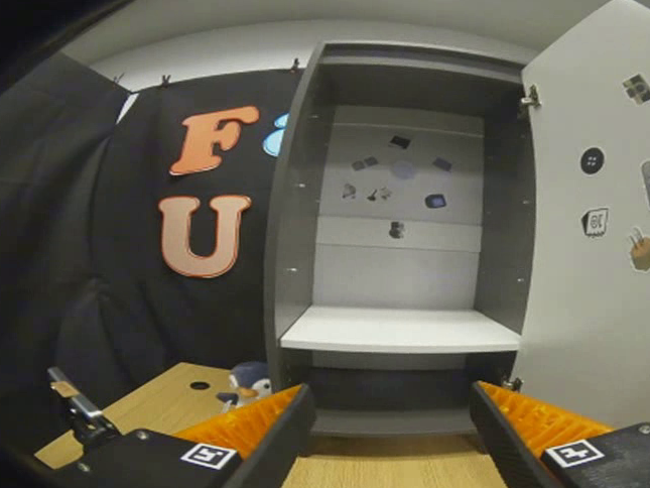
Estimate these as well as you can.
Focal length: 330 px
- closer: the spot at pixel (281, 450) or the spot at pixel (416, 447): the spot at pixel (281, 450)
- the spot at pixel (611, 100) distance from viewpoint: 0.204 metres
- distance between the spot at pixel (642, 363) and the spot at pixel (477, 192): 0.640 metres
